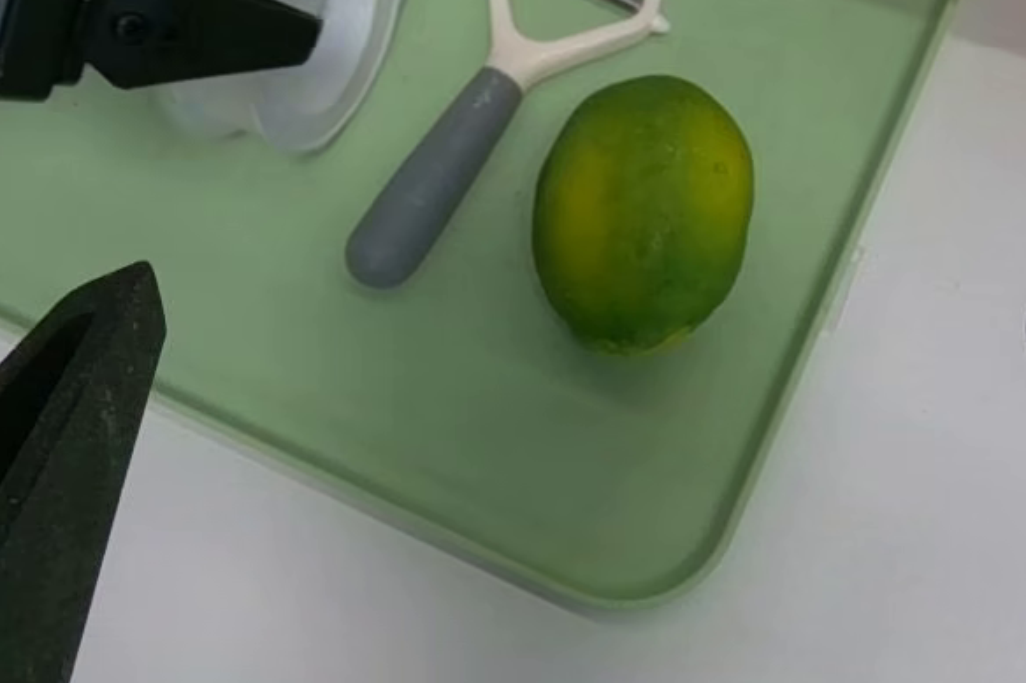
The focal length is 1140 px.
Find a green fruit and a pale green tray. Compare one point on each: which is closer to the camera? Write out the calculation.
Green fruit: pixel (645, 178), depth ≈ 31.3 cm
Pale green tray: pixel (559, 459), depth ≈ 35.7 cm
Comparison: 31.3 < 35.7
Answer: green fruit
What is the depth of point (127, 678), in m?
0.357
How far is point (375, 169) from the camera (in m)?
0.399
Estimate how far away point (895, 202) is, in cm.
36.9
